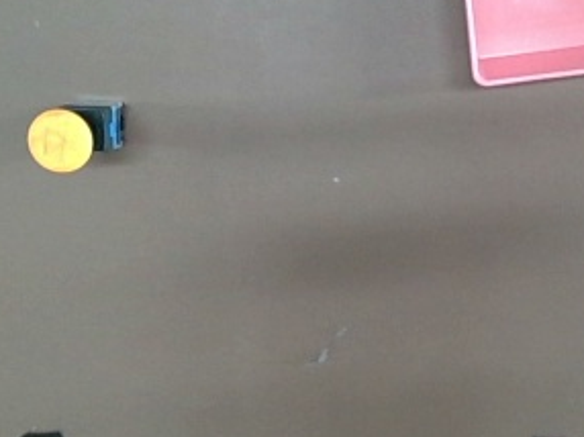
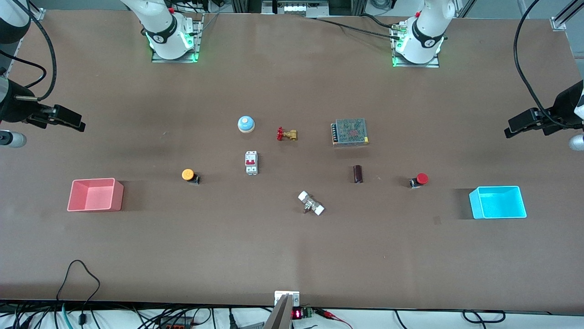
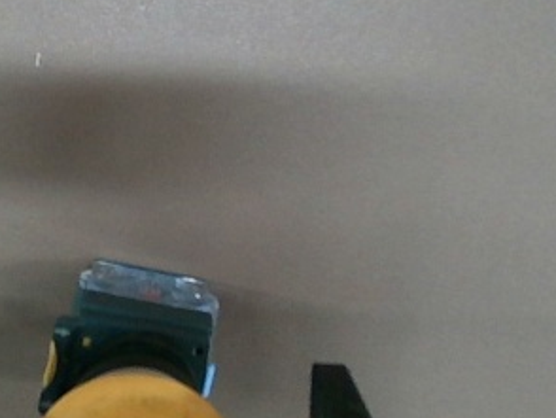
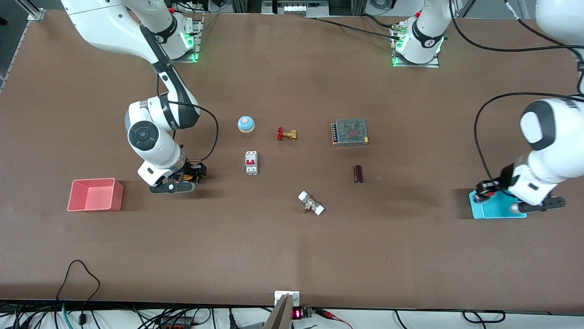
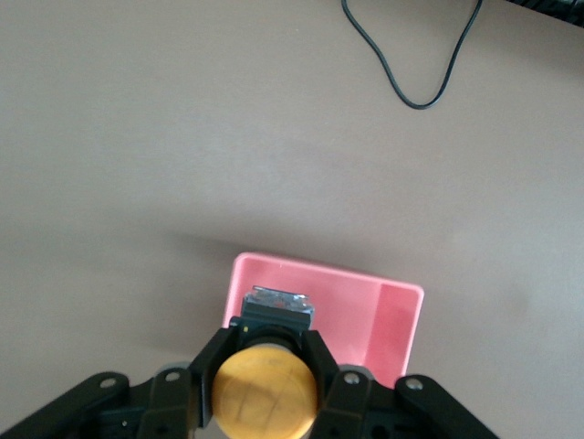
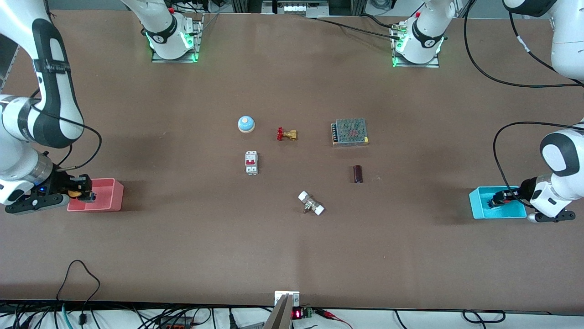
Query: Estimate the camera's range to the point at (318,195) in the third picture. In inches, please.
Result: 8.3 inches from the camera.
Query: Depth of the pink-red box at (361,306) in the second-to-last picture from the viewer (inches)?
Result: The pink-red box at (361,306) in the second-to-last picture sits about 13.2 inches away.
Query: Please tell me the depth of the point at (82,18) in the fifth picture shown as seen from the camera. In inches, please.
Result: I'd estimate 11.9 inches.
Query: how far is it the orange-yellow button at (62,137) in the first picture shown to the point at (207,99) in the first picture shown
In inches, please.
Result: About 4.2 inches apart.
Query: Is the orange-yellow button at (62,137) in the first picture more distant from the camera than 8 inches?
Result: yes
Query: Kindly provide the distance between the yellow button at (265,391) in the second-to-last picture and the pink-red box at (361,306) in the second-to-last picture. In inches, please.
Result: It comes to 8.9 inches.
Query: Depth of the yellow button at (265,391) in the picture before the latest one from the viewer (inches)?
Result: Close to 4.9 inches.
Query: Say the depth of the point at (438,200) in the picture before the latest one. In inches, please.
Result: 13.2 inches, roughly.
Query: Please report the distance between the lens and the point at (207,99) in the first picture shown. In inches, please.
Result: About 21.6 inches.
